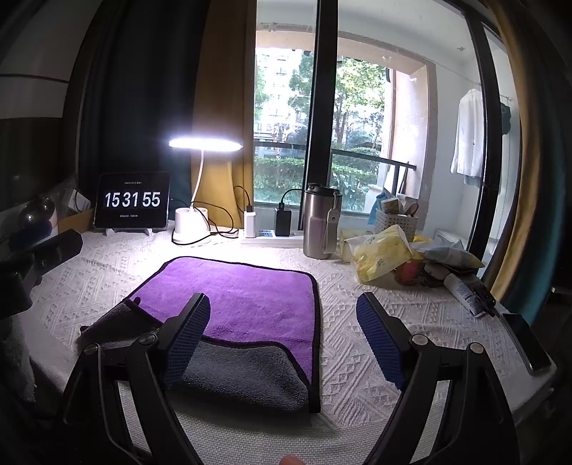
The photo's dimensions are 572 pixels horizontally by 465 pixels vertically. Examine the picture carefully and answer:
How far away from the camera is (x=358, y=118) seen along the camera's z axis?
236.3 centimetres

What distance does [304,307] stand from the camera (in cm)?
32.0

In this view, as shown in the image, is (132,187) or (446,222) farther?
(446,222)

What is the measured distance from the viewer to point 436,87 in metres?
1.526

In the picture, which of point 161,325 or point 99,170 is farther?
point 99,170

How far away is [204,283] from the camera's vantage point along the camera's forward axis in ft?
1.179

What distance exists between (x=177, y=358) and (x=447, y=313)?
1.342 feet

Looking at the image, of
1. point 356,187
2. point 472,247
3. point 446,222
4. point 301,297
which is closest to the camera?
point 301,297

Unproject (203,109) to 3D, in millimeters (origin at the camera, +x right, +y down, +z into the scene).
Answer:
(-210, -331, 494)

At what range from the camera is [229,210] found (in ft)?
1.948

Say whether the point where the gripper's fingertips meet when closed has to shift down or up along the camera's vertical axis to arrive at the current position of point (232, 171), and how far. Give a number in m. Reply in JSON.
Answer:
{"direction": "up", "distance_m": 0.201}

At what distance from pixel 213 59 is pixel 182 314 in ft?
2.063

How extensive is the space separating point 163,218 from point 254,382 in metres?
0.535

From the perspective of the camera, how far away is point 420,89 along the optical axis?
1692 millimetres

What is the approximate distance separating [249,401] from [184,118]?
648 mm

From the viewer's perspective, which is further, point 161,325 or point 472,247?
point 472,247

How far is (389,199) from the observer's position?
528 millimetres

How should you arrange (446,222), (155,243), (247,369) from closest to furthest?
1. (247,369)
2. (155,243)
3. (446,222)

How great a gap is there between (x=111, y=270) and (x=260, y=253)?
1.111ft

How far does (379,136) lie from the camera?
2448 mm

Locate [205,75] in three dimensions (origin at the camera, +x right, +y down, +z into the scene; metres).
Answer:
(-0.209, -0.426, 0.454)

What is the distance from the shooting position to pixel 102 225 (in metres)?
0.488

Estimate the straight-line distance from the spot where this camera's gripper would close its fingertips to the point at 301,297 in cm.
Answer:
22.9

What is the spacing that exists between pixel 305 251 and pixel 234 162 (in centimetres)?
28.9

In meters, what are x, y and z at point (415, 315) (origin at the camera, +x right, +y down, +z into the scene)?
(0.220, 0.135, 0.299)

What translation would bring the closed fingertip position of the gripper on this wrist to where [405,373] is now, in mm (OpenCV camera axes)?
(42, 13, -71)

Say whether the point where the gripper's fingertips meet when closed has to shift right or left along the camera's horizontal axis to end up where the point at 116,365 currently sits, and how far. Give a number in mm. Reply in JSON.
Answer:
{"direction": "left", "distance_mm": 61}
